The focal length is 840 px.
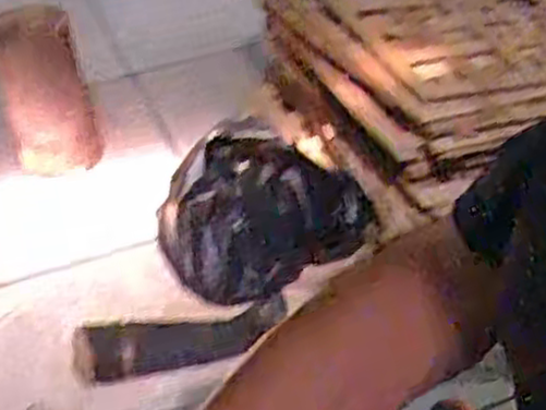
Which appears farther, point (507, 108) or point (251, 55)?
point (251, 55)

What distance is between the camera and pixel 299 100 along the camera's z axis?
2.905ft

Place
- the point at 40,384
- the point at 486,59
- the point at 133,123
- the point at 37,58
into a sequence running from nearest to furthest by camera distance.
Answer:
the point at 40,384 → the point at 486,59 → the point at 37,58 → the point at 133,123

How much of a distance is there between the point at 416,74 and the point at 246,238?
0.21 m

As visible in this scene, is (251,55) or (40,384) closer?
(40,384)

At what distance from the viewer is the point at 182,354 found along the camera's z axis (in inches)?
27.35

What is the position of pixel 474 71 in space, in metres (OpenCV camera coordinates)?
(0.175, -0.116, 0.719)

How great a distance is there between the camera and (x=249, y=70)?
3.510 ft

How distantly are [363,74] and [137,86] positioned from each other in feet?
1.30

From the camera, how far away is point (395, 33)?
2.480 ft

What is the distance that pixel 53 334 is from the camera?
681mm

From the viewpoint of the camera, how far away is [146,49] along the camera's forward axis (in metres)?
1.02

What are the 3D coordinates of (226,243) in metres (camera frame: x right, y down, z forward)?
(-0.042, 0.035, 0.754)

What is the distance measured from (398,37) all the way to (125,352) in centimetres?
36.4

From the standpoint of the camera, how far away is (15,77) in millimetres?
915

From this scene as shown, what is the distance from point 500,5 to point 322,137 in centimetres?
21.7

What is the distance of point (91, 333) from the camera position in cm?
68.3

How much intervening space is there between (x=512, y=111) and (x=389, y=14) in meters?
0.16

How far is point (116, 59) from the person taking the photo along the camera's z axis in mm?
999

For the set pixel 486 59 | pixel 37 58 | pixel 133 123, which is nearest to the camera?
pixel 486 59

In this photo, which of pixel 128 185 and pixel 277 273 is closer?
pixel 277 273

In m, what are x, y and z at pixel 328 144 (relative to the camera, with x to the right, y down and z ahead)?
(0.054, -0.059, 0.813)
